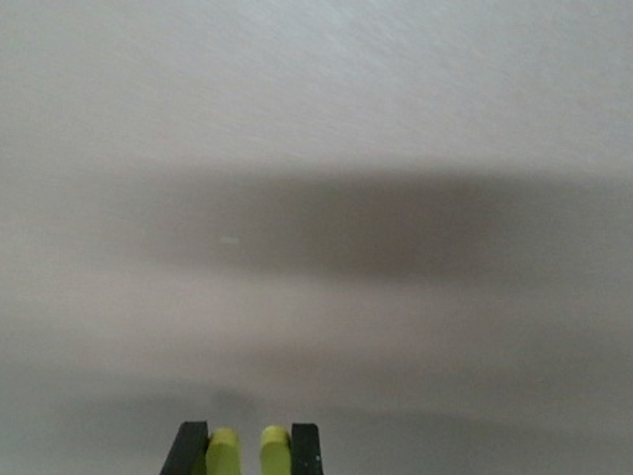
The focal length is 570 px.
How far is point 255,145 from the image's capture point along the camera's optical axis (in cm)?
16.3

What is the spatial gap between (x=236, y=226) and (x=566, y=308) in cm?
9.9

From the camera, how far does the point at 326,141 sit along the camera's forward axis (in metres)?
0.161

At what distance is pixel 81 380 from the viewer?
0.609 ft

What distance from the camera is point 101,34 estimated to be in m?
0.159

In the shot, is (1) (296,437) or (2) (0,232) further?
(2) (0,232)

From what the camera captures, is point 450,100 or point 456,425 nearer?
point 450,100

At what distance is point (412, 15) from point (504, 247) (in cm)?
6.9

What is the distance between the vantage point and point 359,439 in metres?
0.182

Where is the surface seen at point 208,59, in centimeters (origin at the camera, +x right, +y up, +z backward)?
(-3.0, 5.0, -15.9)

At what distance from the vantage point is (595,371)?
0.171 meters

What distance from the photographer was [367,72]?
156mm

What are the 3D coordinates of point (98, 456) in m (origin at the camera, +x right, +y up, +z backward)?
(-0.076, -0.076, -0.192)

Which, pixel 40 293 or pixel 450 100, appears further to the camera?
pixel 40 293

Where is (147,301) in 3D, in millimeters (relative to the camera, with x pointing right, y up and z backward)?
(-54, -20, -177)

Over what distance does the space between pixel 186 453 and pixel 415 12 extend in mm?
129

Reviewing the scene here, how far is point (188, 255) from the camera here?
172mm

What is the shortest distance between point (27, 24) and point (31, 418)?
0.130 m

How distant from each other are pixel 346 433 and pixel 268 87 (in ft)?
0.360

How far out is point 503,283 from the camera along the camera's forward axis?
167mm
